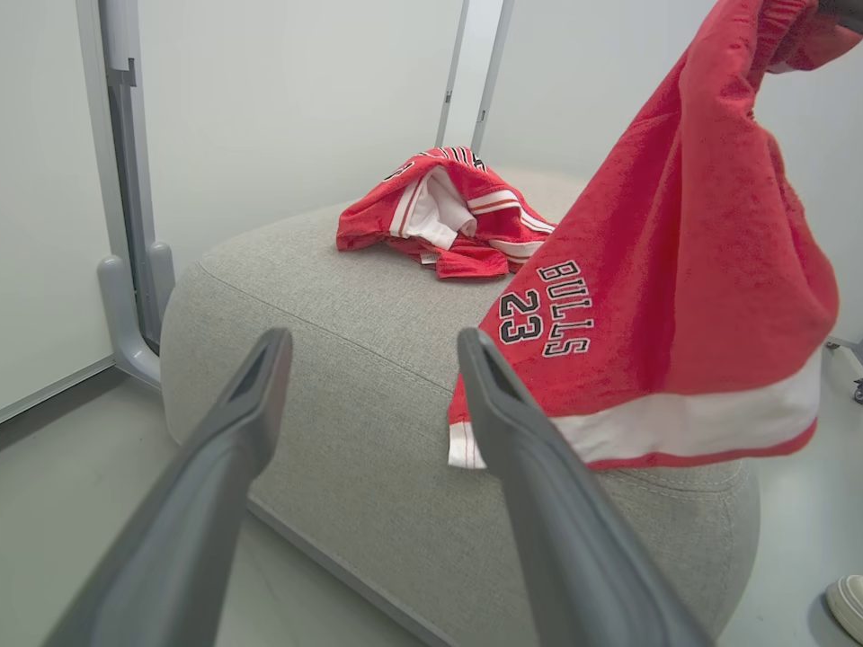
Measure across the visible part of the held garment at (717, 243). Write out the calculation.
Physical size ~ 12.8 cm
Opposite edges: (605, 160), (832, 329)
Apparent size = sqrt((832 - 605)**2 + (329 - 160)**2) = 283 px
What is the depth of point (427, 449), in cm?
30.8
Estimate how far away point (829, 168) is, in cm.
94.8
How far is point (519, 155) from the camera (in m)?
1.350
